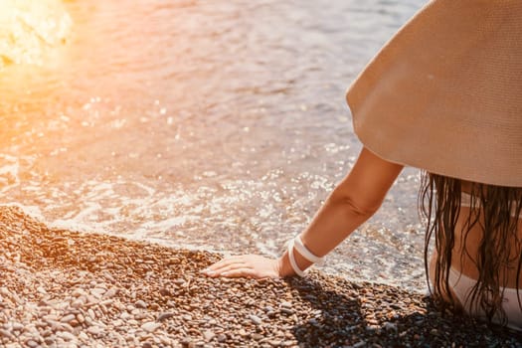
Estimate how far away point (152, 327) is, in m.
2.94
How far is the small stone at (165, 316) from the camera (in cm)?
301.8
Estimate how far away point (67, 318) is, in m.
2.86
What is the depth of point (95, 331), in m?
2.85
